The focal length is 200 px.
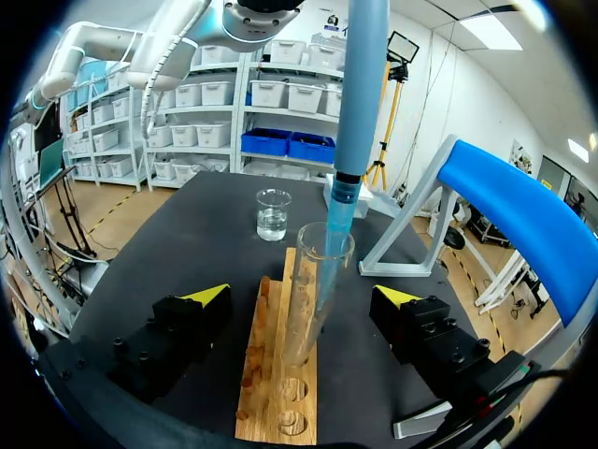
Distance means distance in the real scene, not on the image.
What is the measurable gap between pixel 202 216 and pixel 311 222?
0.835 feet

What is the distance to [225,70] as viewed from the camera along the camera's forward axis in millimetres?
1465

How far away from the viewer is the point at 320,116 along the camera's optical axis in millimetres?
1498

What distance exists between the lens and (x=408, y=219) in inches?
10.70

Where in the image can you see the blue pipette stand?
(505, 220)

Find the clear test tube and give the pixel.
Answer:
[313, 291]

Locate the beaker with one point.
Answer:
[273,213]

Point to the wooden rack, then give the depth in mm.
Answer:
(276,375), 116 mm

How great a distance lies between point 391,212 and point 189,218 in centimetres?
51.9

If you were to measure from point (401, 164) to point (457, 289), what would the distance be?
5.429 feet

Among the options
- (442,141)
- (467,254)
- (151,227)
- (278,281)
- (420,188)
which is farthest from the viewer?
(442,141)

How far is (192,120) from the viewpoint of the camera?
6.181ft

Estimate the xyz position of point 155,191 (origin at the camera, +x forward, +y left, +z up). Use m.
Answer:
(1.888, 1.791, 0.330)

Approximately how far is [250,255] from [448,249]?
2319mm

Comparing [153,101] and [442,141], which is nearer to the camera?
[153,101]

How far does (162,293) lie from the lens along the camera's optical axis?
228 millimetres

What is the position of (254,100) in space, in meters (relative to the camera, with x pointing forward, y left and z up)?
(1.419, 0.411, 0.996)

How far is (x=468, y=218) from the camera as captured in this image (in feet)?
7.062

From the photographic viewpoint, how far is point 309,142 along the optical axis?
6.356 feet

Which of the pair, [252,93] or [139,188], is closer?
[252,93]

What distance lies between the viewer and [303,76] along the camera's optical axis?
1667 mm
